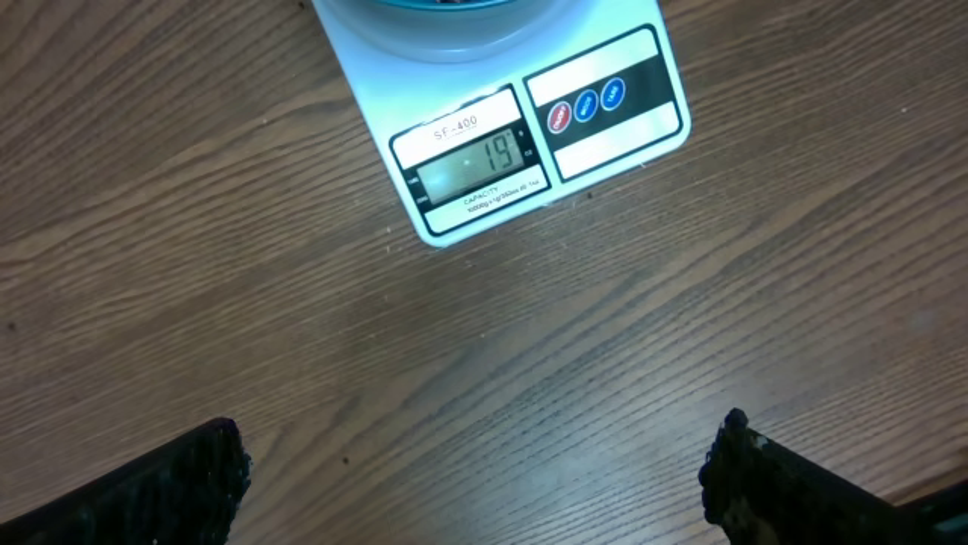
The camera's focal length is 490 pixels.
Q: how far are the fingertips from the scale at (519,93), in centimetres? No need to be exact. 19
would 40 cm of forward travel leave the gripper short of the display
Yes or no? no
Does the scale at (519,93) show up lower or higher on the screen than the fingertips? higher
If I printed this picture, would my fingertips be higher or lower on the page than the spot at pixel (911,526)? higher
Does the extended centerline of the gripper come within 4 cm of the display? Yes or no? yes
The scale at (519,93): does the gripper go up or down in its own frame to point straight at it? up
